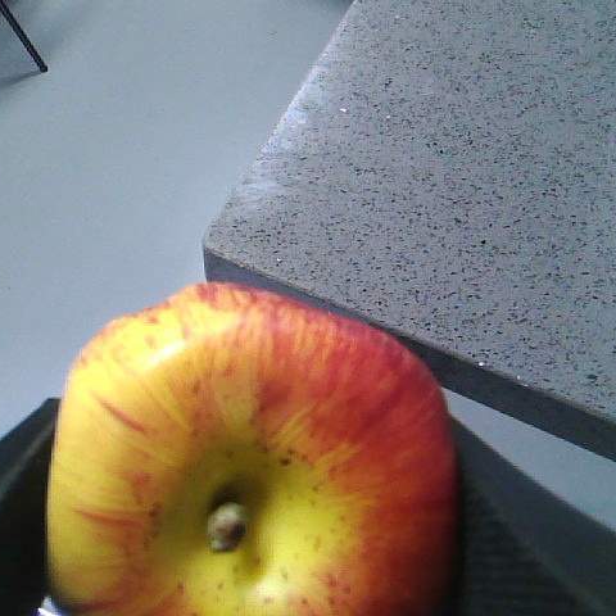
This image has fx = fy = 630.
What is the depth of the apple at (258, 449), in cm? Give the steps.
Real span: about 5.9 cm
Opposite edges: (54, 449), (453, 449)
Span in the image = 453 - 54 = 399 px
Depth = focal length * real span / span in the image = 630 * 5.9 / 399 = 9.3 cm
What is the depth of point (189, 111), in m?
1.628
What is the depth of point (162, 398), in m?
0.089
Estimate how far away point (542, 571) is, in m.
0.068
